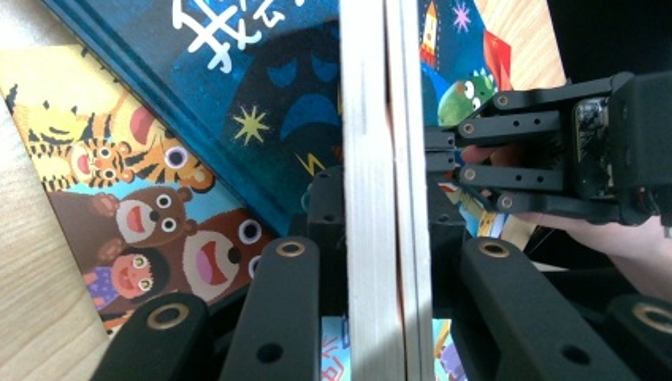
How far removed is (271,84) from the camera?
0.519 feet

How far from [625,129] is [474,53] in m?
0.131

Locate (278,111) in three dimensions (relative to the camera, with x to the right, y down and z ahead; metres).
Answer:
(-0.027, -0.036, 0.161)

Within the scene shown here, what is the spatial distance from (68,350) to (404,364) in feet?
0.462

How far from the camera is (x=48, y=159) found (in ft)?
0.388

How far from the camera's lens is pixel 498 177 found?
17.0 cm

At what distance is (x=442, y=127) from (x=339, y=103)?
5.6 cm

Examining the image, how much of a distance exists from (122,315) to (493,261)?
135 mm

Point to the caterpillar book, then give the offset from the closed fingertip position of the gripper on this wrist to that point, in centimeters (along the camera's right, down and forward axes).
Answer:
(373,197), offset (-0.2, 0.0, -4.1)

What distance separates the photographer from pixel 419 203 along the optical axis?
0.072 m

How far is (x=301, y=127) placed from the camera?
16.9 centimetres

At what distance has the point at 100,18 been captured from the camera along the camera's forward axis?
0.119 m

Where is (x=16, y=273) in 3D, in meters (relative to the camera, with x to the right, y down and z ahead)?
(-0.119, 0.031, 0.127)

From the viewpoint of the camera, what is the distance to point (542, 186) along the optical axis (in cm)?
16.7

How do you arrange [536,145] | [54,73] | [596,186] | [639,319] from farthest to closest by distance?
[536,145]
[596,186]
[54,73]
[639,319]

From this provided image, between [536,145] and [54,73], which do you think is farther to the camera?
[536,145]

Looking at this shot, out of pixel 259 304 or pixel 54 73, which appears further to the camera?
pixel 54 73

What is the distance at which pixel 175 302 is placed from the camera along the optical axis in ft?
0.204
